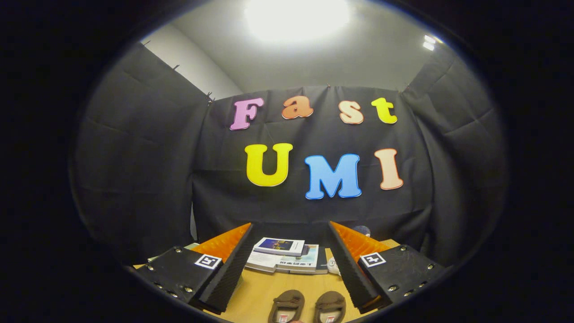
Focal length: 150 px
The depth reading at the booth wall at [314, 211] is 85.7 centimeters.
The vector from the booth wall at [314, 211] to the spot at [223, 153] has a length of 81.3 centimeters.
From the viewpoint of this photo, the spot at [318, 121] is 97.5 centimeters away.
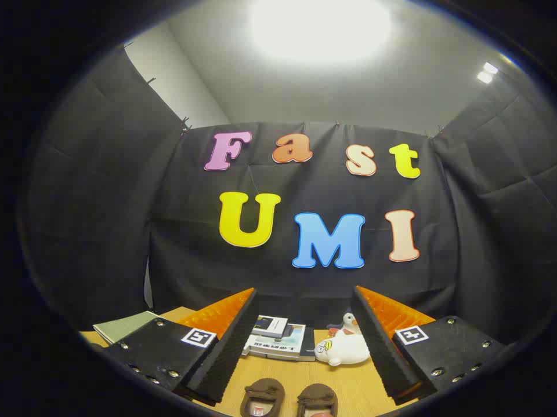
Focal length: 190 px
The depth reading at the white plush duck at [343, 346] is 39.9 centimeters.
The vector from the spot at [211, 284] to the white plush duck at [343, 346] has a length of 74.0 centimeters.
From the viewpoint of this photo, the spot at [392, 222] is 82.2 centimeters away.
